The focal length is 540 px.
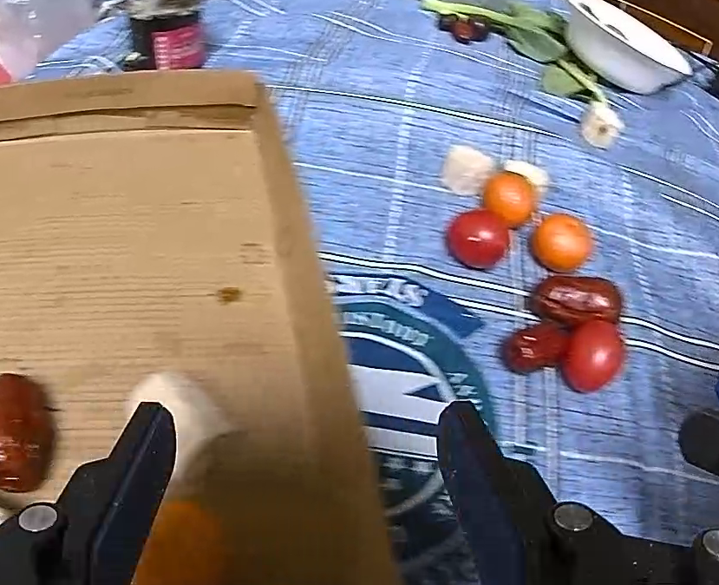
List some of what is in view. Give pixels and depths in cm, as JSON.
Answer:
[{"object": "red date", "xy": [11, 430], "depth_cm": 14.4}, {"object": "cardboard tray", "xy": [89, 226], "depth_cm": 23.9}, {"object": "orange", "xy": [180, 551], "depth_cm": 13.6}, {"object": "pale chunk", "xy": [189, 408], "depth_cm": 16.3}]

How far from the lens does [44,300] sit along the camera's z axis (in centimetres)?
20.5

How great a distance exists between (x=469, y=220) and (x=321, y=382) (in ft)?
0.38

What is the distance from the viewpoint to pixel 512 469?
0.303ft

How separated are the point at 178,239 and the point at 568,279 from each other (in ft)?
0.62

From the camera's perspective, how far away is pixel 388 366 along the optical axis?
227 millimetres

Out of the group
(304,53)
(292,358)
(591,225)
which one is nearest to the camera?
(292,358)

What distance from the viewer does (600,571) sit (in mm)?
65

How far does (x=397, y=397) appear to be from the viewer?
0.712ft

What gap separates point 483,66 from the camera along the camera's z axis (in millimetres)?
434

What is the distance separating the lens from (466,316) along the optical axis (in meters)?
0.25

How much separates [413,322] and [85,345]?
14.4cm

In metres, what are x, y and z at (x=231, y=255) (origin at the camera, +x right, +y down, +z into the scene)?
(-0.060, -0.017, 0.247)

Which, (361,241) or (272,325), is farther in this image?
(361,241)

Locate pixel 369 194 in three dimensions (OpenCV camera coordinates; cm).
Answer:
(0.6, -5.5, 29.7)

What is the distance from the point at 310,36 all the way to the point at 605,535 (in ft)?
1.42

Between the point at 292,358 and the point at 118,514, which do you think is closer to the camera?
the point at 118,514

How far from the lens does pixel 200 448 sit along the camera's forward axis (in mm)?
163
